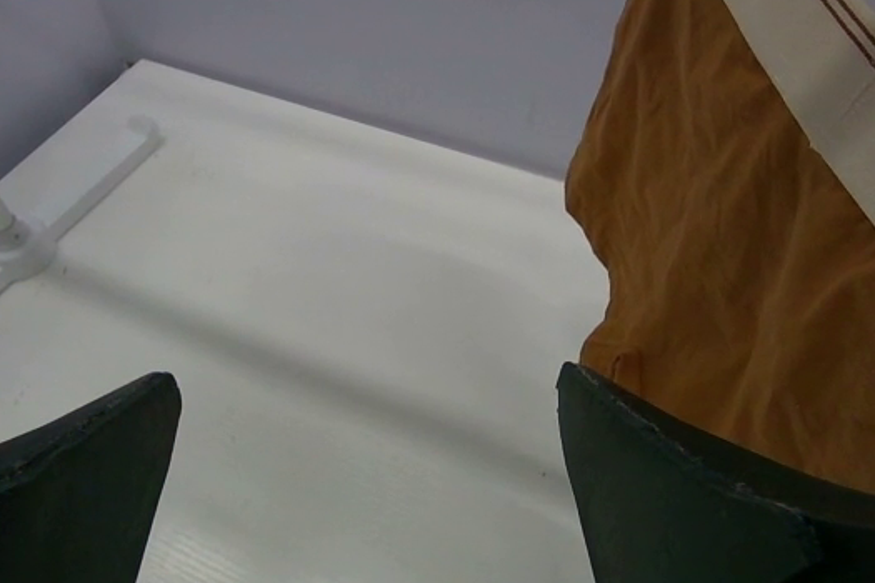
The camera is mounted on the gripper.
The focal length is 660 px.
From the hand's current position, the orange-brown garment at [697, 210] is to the right.
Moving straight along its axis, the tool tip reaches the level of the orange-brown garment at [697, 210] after 4.5 inches.
